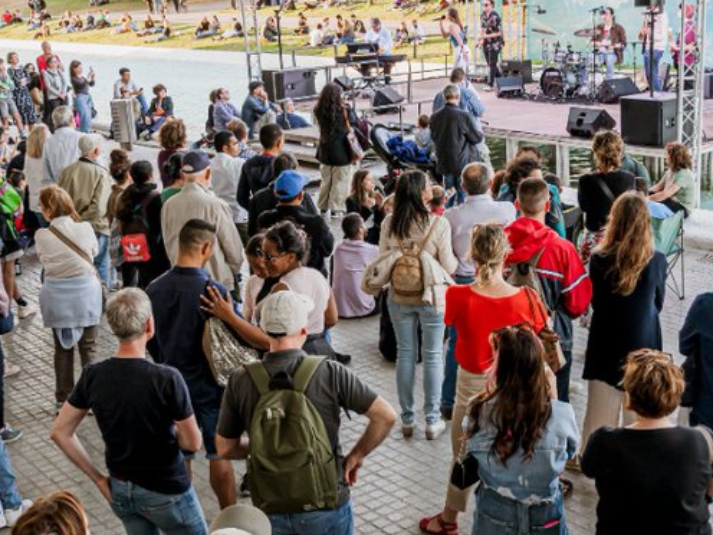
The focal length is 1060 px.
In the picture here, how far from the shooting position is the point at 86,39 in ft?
171

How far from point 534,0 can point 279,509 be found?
68.3 ft

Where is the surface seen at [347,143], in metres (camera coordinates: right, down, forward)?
(-0.08, -1.25, 10.75)

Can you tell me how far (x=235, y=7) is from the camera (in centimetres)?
5412

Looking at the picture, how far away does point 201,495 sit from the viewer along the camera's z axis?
6.22 metres

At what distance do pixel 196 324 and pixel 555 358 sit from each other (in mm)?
1696

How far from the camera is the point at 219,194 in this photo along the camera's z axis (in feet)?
29.9

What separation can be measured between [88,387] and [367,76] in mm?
18606

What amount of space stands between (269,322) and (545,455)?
42.5 inches

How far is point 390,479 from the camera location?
6234mm

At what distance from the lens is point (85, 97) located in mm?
19786

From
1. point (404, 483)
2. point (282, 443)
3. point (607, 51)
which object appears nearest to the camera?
point (282, 443)

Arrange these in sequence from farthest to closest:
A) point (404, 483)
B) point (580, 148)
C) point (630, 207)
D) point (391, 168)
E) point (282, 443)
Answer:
point (580, 148) → point (391, 168) → point (404, 483) → point (630, 207) → point (282, 443)

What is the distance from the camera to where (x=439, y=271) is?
6091 millimetres

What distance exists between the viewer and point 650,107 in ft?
46.9

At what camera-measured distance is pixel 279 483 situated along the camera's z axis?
3.79m

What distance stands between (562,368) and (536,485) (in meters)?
2.47

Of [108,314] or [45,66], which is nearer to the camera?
[108,314]

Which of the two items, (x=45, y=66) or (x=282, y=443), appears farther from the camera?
(x=45, y=66)

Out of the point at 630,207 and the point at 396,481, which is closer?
the point at 630,207

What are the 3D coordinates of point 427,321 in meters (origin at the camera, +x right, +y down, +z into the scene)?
(0.43, 0.32, 6.38)

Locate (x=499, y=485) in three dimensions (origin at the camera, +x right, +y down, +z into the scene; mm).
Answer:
(506, 767, 3713)

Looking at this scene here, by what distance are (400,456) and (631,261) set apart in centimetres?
213
